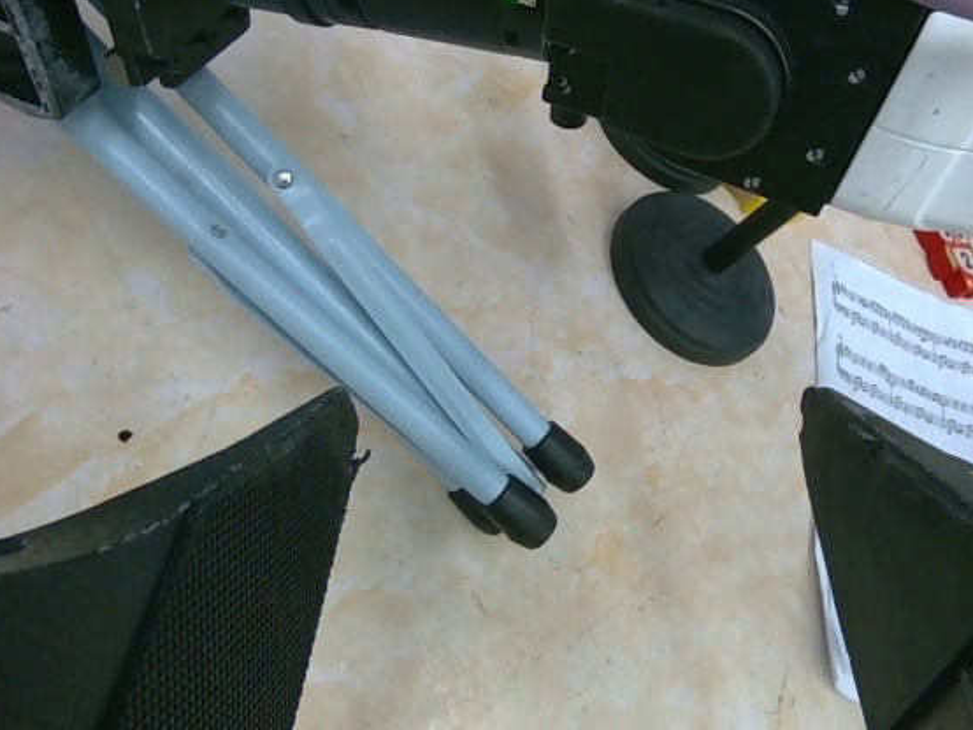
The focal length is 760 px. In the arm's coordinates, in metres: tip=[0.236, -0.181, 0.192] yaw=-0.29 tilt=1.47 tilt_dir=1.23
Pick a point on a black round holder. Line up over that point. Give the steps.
Black round holder: pixel (694, 281)
Where the gripper would land: (336, 595)
Offset right in the picture: about 0.163 m
Offset up in the picture: about 0.186 m
Picture right, in the arm's axes = (cos(yaw), sin(yaw)) = (cos(-0.29), sin(-0.29)) = (0.958, -0.286)
Picture up, in the arm's axes = (-sin(yaw), cos(yaw)) = (0.286, 0.958)
Move = offset right * picture right + offset up * picture up = 0.163 * (0.958, -0.286) + 0.186 * (0.286, 0.958) = (0.209, 0.132) m
New position = tip + move = (0.236, -0.181) + (0.209, 0.132) = (0.445, -0.049) m
Distance to move = sqrt(0.209^2 + 0.132^2) = 0.247 m
Lined up already (within 0.02 m)? 0.247 >= 0.02, so no
